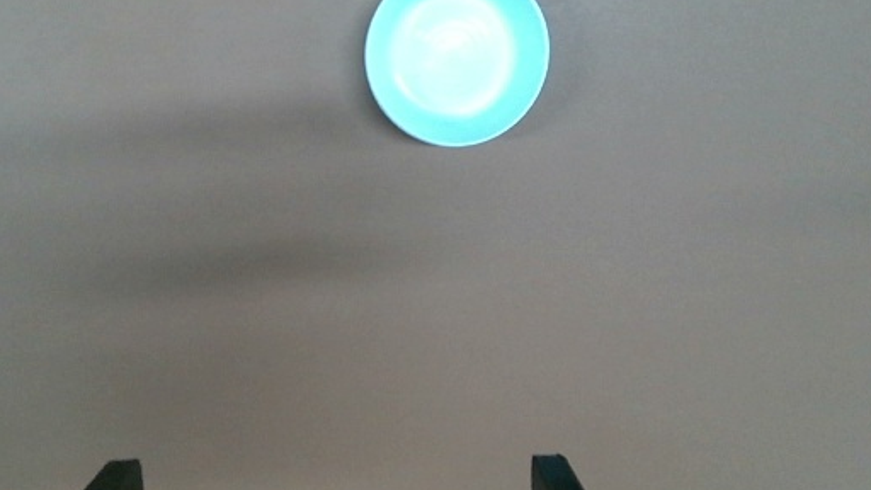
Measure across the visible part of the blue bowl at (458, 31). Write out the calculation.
Real size ≈ 12.5 cm
Edges: (366, 52), (548, 52)
Size in pixels = 548 − 366 = 182 px
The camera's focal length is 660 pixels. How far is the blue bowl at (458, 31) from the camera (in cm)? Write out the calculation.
Distance = focal length × real size ÷ size in pixels = 660 × 12.5 ÷ 182 = 45.3 cm
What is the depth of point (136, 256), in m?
0.520
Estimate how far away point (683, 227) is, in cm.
50.5
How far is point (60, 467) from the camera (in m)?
0.572
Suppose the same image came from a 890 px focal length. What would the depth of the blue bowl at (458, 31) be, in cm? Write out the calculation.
Distance = focal length × real size ÷ size in pixels = 890 × 12.5 ÷ 182 = 61.1 cm
